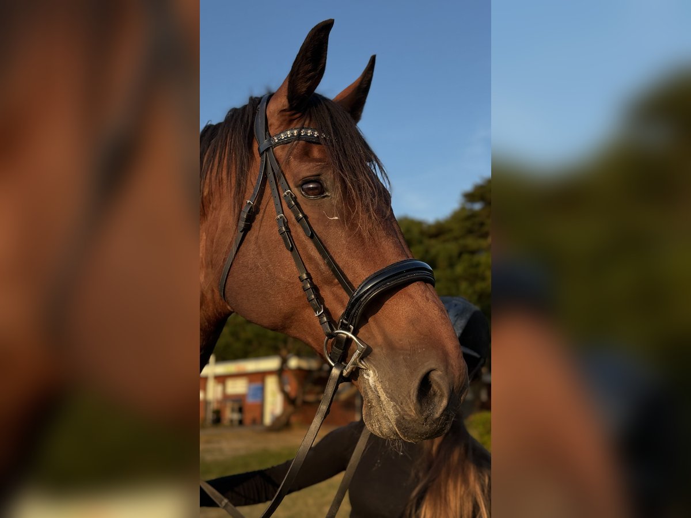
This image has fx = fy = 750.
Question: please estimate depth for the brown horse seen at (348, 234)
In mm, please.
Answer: 1198 millimeters

